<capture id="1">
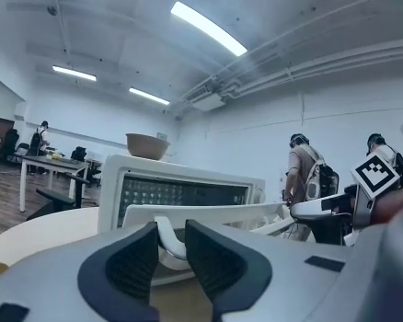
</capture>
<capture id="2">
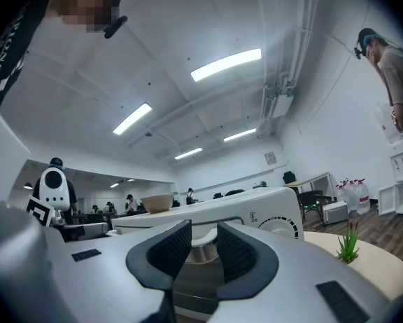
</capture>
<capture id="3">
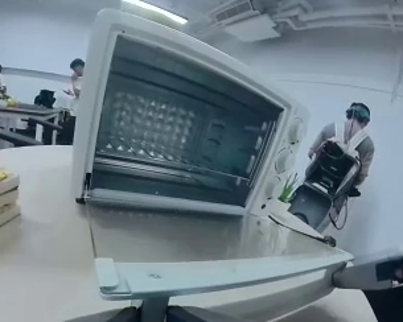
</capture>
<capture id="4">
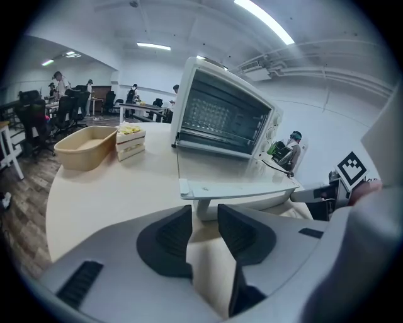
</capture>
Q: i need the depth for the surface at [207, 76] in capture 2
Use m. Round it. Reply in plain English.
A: The depth is 1.5 metres.
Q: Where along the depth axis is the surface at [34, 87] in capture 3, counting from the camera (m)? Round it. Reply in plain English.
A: Looks like 3.2 metres.
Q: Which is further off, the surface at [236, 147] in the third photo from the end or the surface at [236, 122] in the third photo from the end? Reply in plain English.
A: The surface at [236, 147] in the third photo from the end is further.
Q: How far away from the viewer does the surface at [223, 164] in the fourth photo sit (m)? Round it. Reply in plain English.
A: 0.3 metres.
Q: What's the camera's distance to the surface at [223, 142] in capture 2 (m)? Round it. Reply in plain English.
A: 4.6 metres or so.
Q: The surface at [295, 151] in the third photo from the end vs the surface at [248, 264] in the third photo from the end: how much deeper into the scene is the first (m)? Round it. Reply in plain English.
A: The surface at [295, 151] in the third photo from the end is 2.9 metres farther back.
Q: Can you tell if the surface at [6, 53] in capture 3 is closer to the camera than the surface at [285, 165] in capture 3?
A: No
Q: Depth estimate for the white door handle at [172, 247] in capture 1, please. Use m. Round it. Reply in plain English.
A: 0.1 metres, roughly.
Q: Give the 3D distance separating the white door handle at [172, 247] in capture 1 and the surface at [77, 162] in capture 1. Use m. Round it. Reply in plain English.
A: Roughly 2.5 metres.
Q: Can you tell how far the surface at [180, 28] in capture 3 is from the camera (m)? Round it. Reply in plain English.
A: Roughly 4.2 metres from the viewpoint.
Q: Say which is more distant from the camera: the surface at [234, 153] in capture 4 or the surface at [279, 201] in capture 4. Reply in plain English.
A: I'd go with the surface at [234, 153] in capture 4.
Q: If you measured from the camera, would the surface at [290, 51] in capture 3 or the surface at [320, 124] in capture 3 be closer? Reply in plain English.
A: The closer one is the surface at [320, 124] in capture 3.
